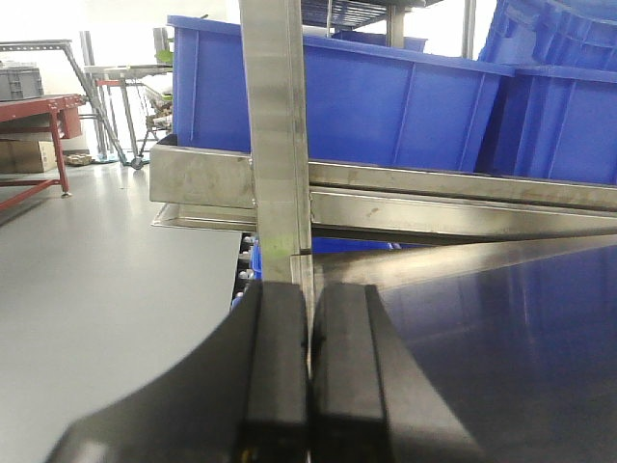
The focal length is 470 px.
Query: Verify: the point at x=68, y=312 has smaller depth from the camera than the rack post located at x=275, y=145.
Result: No.
Query: Looking at this photo, what's the depth of the point at x=486, y=407?
Result: 29.8 cm.
Query: Give me the depth of the point at x=236, y=129.
Result: 63.1 cm.
Query: what is distance of the point at x=417, y=90 to the camera
Result: 64.3 cm.
Query: Distance of the point at x=91, y=268 from the lens?
Result: 210.9 cm.
